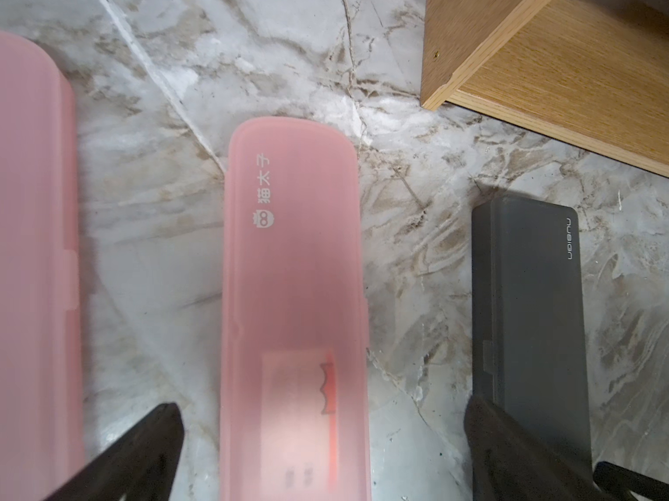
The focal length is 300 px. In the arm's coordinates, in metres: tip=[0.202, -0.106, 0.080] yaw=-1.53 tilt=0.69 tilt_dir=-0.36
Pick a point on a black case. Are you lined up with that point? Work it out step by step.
Black case: pixel (529, 341)
Going straight down, the gripper lands at: (291, 374)
Offset right in the image ~ 0.146 m
Offset up in the image ~ 0.009 m
Image right, in the arm's axes = (cos(yaw), sin(yaw)) = (cos(-1.53), sin(-1.53)) = (0.041, -0.999)
Image up, in the arm's axes = (-sin(yaw), cos(yaw)) = (0.999, 0.041)
Move = offset right * image right + offset up * image up = 0.146 * (0.041, -0.999) + 0.009 * (0.999, 0.041) = (0.015, -0.145) m
Target = tip + move = (0.202, -0.106) + (0.015, -0.145) = (0.217, -0.251) m
Distance to move = sqrt(0.015**2 + (-0.145)**2) = 0.146 m
Lined up (within 0.02 m)? 0.146 >= 0.02, so no
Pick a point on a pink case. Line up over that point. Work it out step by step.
Pink case: pixel (295, 439)
Going straight down, the gripper lands at: (291, 374)
Offset right in the image ~ 0.003 m
Offset up in the image ~ -0.029 m
Image right, in the arm's axes = (cos(yaw), sin(yaw)) = (cos(-1.53), sin(-1.53)) = (0.041, -0.999)
Image up, in the arm's axes = (-sin(yaw), cos(yaw)) = (0.999, 0.041)
Move = offset right * image right + offset up * image up = 0.003 * (0.041, -0.999) + (-0.029) * (0.999, 0.041) = (-0.029, -0.004) m
Target = tip + move = (0.202, -0.106) + (-0.029, -0.004) = (0.173, -0.110) m
Distance to move = sqrt((-0.029)**2 + (-0.004)**2) = 0.029 m
Lined up to begin with (within 0.02 m)? 0.029 >= 0.02, so no
